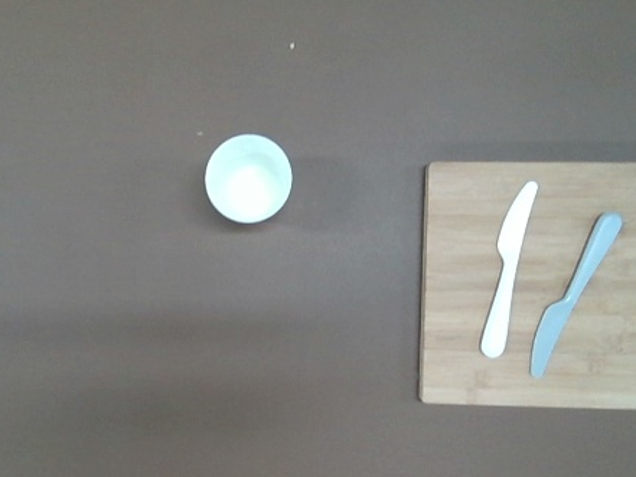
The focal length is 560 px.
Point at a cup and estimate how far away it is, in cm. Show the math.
Location: (248, 172)
Edge pixels: (205, 178), (292, 178)
Size in pixels = 292 - 205 = 87 px
Actual size ≈ 7.7 cm
Distance from the camera = focal length * actual size / size in pixels = 560 * 7.7 / 87 = 49.6 cm
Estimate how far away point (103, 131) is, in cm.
57.8
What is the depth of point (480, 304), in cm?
54.7
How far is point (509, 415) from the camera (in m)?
0.563
